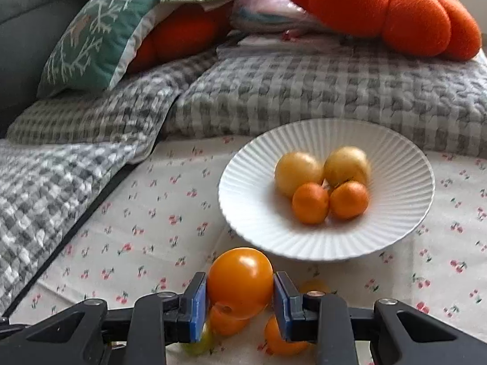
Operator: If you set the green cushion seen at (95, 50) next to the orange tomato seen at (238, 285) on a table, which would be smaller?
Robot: The orange tomato.
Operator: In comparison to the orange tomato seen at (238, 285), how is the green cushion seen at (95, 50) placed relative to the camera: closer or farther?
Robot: Farther.
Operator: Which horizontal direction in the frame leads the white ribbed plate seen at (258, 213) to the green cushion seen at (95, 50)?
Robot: Left.
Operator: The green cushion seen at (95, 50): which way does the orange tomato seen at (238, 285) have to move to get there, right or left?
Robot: Left.
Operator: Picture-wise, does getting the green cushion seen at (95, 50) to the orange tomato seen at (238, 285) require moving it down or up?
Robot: Down.
